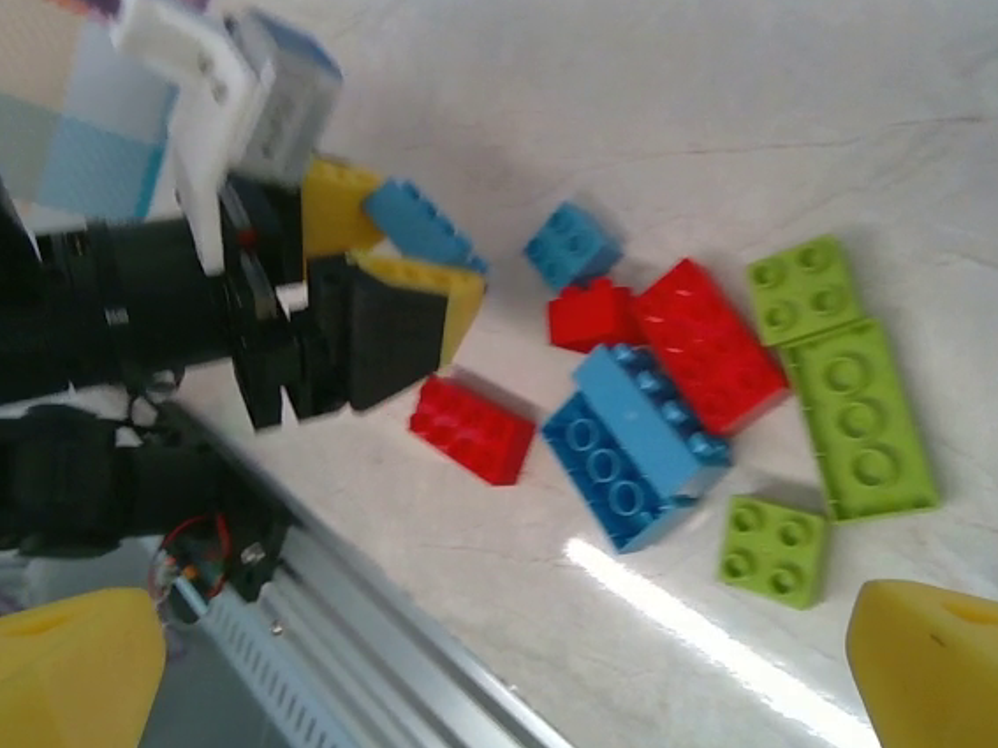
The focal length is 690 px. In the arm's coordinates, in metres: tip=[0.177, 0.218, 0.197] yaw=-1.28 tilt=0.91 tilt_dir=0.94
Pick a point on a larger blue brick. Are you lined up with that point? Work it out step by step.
Larger blue brick: pixel (643, 409)
Going straight down, the gripper lands at: (829, 551)
Gap right in the image ≈ -0.057 m
Gap up in the image ≈ 0.051 m
Image right, in the arm's axes = (cos(yaw), sin(yaw)) = (cos(-1.28), sin(-1.28)) = (0.287, -0.958)
Image up, in the arm's axes = (-sin(yaw), cos(yaw)) = (0.958, 0.287)
Move = gap right × image right + gap up × image up = -0.057 × (0.287, -0.958) + 0.051 × (0.958, 0.287) = (0.032, 0.069) m
Target = tip + move = (0.177, 0.218) + (0.032, 0.069) = (0.209, 0.287) m
Distance to move = √(0.032² + 0.069²) = 0.076 m
Lined up (within 0.02 m)? 0.076 ≥ 0.02, so no
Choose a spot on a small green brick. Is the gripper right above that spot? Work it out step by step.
Small green brick: pixel (775, 546)
Going straight down, the gripper lands at: (829, 551)
Gap right in the image ≈ -0.016 m
Gap up in the image ≈ 0.002 m
Image right, in the arm's axes = (cos(yaw), sin(yaw)) = (cos(-1.28), sin(-1.28)) = (0.287, -0.958)
Image up, in the arm's axes = (-sin(yaw), cos(yaw)) = (0.958, 0.287)
Move = gap right × image right + gap up × image up = -0.016 × (0.287, -0.958) + 0.002 × (0.958, 0.287) = (-0.003, 0.016) m
Target = tip + move = (0.177, 0.218) + (-0.003, 0.016) = (0.174, 0.234) m
Distance to move = √((-0.003)² + 0.016²) = 0.016 m
Lined up (within 0.02 m)? 0.016 < 0.02, so yes
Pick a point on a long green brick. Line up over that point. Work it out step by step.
Long green brick: pixel (873, 462)
Going straight down, the gripper lands at: (829, 551)
Gap right in the image ≈ 0.016 m
Gap up in the image ≈ 0.029 m
Image right, in the arm's axes = (cos(yaw), sin(yaw)) = (cos(-1.28), sin(-1.28)) = (0.287, -0.958)
Image up, in the arm's axes = (-sin(yaw), cos(yaw)) = (0.958, 0.287)
Move = gap right × image right + gap up × image up = 0.016 × (0.287, -0.958) + 0.029 × (0.958, 0.287) = (0.032, -0.007) m
Target = tip + move = (0.177, 0.218) + (0.032, -0.007) = (0.209, 0.211) m
Distance to move = √(0.032² + (-0.007)²) = 0.033 m
Lined up before the move (within 0.02 m)? 0.033 ≥ 0.02, so no
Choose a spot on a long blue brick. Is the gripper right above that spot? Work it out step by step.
Long blue brick: pixel (407, 217)
Going straight down, the gripper lands at: (829, 551)
Gap right in the image ≈ -0.136 m
Gap up in the image ≈ 0.136 m
Image right, in the arm's axes = (cos(yaw), sin(yaw)) = (cos(-1.28), sin(-1.28)) = (0.287, -0.958)
Image up, in the arm's axes = (-sin(yaw), cos(yaw)) = (0.958, 0.287)
Move = gap right × image right + gap up × image up = -0.136 × (0.287, -0.958) + 0.136 × (0.958, 0.287) = (0.091, 0.169) m
Target = tip + move = (0.177, 0.218) + (0.091, 0.169) = (0.268, 0.387) m
Distance to move = √(0.091² + 0.169²) = 0.192 m
Lined up (within 0.02 m)? 0.192 ≥ 0.02, so no
